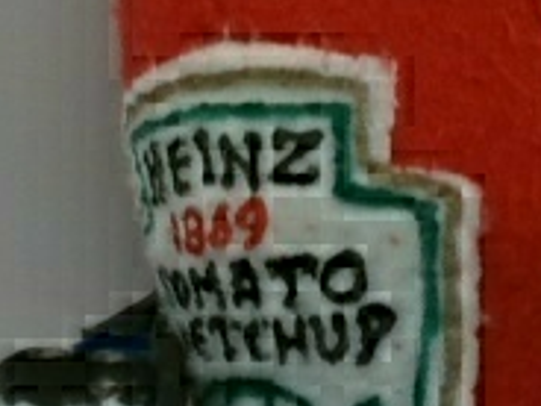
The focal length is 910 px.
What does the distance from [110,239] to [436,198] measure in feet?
0.205

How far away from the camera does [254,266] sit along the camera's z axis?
0.124 meters

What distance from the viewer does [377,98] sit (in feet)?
0.402

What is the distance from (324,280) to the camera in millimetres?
124

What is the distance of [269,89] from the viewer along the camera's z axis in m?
0.121

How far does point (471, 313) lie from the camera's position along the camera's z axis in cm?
12.8

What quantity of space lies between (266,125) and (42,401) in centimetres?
4.5

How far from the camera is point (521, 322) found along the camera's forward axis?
0.130m

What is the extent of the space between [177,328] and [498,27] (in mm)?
62

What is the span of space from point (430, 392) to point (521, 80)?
4.5 cm

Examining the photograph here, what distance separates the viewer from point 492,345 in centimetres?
12.9

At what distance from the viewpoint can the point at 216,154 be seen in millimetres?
123

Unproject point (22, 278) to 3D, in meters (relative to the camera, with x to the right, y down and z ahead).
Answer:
(-0.044, 0.013, 0.161)

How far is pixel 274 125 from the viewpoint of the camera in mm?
122

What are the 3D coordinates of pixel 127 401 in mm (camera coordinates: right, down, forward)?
(-17, 24, 111)

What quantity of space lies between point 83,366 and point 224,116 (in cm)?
3.8

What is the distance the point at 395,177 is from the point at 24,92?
69mm

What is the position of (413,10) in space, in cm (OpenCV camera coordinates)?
(1.9, -2.6, 12.3)
